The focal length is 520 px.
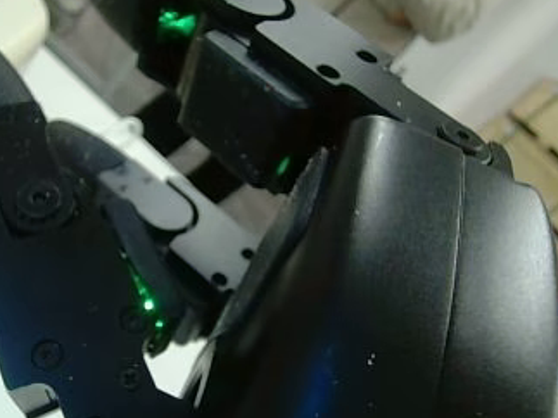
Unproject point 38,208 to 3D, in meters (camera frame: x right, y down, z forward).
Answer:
(-0.036, 0.000, 0.074)

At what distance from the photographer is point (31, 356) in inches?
2.65

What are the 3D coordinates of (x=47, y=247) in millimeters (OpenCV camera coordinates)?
(-34, 6, 73)

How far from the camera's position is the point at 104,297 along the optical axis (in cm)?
7.2

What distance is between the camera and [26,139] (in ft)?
0.26

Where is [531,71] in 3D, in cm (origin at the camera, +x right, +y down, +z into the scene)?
(122.1, -66.9, 283.2)

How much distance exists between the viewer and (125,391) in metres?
0.07

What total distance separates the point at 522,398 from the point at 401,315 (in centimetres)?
1.5

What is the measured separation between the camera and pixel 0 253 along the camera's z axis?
7.1 centimetres

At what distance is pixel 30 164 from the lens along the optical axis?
7.8cm

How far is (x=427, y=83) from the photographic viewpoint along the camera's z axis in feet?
9.80

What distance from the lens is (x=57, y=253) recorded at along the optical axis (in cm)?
7.3

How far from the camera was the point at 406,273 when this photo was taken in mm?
64
